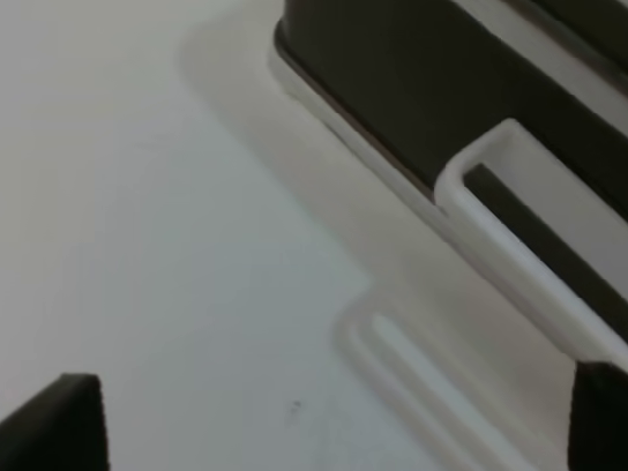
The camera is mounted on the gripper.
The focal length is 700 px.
### For point 620,454 and point 260,73, which is farther from the camera?
Options: point 620,454 | point 260,73
point 260,73

### Estimate depth: point 128,283.
Options: 0.856 meters | 0.244 meters | 0.457 meters | 0.130 meters
0.244 meters

### From this vantage point, how far off is point 448,187?
Options: 0.320 meters | 0.121 meters | 0.197 meters | 0.075 meters
0.197 meters

### Tell me how far it is between point 620,454 and point 199,61.
Options: 0.232 meters | 1.674 meters | 0.448 meters | 0.866 meters
0.232 meters

### Give me the range from the camera to point 364,288.
Options: 0.529 meters | 0.254 meters
0.254 meters

### What is the direct line distance between point 128,283 and point 364,288?
Options: 0.158 meters | 0.083 meters
0.083 meters

